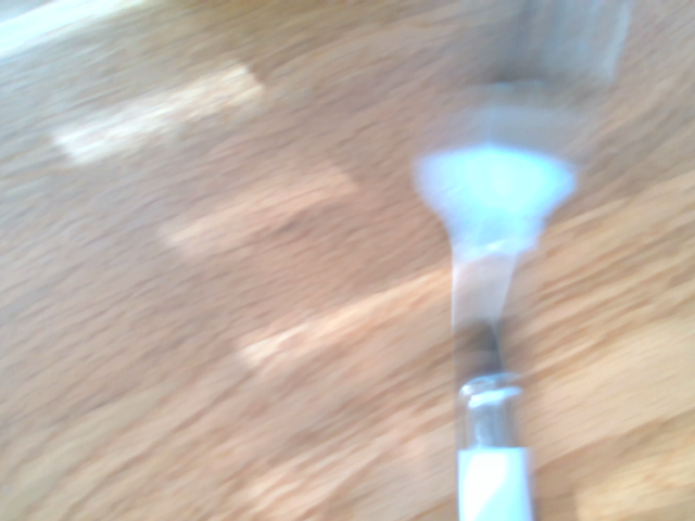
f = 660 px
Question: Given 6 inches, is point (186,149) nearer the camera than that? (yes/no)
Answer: No

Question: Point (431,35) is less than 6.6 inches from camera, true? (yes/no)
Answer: No

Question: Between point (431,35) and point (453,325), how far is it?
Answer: About 6.2 inches

